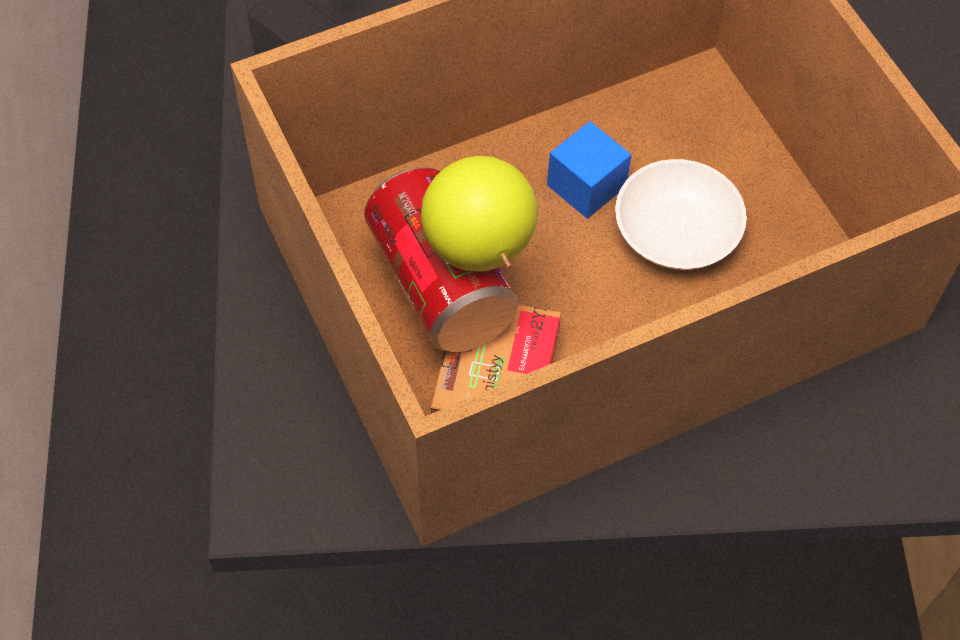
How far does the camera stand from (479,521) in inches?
40.43

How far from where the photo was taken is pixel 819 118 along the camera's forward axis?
111.2 cm

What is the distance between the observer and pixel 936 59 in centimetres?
122.9

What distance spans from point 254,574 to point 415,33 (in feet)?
3.214

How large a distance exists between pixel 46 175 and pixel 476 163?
1161 millimetres

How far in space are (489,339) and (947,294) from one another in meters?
0.346

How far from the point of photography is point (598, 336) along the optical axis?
43.12 inches

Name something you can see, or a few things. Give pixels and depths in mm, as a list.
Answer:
- bowl (680, 214): 1143 mm
- can (430, 280): 1017 mm

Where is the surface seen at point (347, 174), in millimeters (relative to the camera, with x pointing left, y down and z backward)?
(100, -110, -1147)

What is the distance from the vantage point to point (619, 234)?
113.9 cm

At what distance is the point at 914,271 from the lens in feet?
3.294

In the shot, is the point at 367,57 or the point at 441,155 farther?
the point at 441,155

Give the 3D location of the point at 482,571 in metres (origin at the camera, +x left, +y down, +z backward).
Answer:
(-0.003, 0.307, -1.856)

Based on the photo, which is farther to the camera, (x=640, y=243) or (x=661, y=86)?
(x=661, y=86)

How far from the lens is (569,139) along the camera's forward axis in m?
1.129

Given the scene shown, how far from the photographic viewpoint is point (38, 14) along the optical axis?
1979 mm

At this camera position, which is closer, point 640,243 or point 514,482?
point 514,482

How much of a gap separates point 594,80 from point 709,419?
29.6cm
